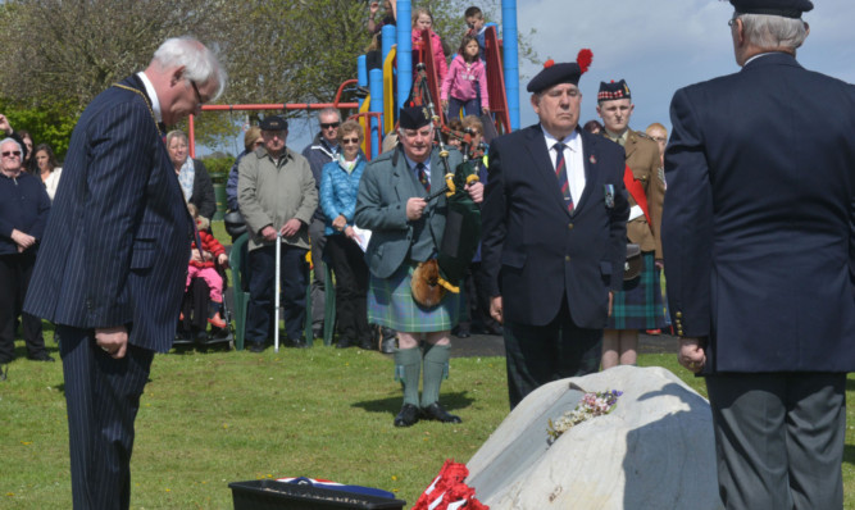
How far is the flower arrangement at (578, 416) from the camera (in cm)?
526.6
